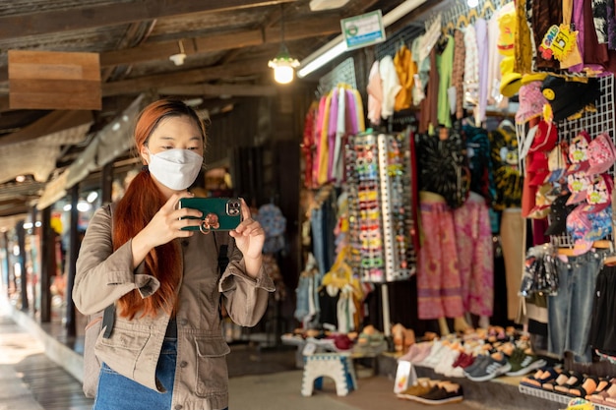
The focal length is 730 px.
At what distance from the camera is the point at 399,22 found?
6.57 metres

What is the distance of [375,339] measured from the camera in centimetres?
675

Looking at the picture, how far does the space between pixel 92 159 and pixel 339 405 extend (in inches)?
188

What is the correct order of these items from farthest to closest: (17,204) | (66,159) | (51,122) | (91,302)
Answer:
1. (17,204)
2. (66,159)
3. (51,122)
4. (91,302)

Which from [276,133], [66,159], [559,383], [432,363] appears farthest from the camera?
[66,159]

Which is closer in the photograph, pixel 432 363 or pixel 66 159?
pixel 432 363

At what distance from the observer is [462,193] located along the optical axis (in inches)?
262

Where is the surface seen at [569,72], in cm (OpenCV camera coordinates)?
(148, -75, 411)

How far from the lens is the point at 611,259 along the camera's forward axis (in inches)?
164

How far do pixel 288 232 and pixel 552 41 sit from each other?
5.79m

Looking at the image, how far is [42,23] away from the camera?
5031mm

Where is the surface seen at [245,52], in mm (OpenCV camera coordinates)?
(-731, -1785, 8508)

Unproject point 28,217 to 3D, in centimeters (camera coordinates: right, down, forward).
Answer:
(-856, 39, 2223)

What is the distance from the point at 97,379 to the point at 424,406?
13.3ft

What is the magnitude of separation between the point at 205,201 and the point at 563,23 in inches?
117

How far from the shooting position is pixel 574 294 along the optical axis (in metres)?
4.64

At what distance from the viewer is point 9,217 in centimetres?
2459

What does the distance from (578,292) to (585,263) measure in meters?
0.20

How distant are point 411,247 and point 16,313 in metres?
16.2

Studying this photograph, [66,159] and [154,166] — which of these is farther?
[66,159]

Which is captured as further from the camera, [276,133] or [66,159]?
[66,159]

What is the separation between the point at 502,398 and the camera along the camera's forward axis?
16.7ft

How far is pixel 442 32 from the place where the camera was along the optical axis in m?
6.09
